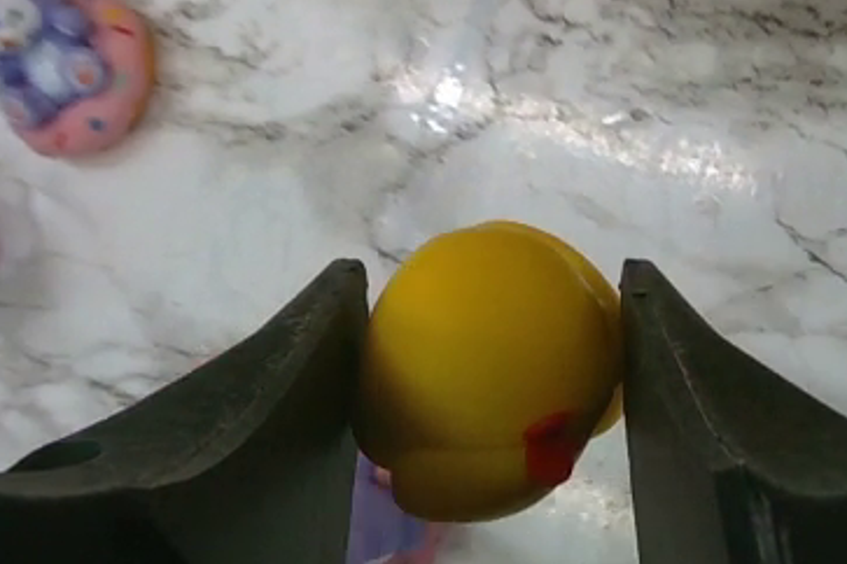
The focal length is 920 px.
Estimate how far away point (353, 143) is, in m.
0.30
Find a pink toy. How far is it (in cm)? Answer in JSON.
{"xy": [68, 59], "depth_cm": 30.7}
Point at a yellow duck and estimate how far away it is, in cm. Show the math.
Location: (493, 362)
Edges: (488, 224), (488, 518)
Span in pixels = 518 − 224 = 294 px
True span ≈ 4.1 cm
Distance = focal length × true span / span in pixels = 920 × 4.1 / 294 = 12.8 cm
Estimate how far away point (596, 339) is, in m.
0.13
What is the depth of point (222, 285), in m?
0.31
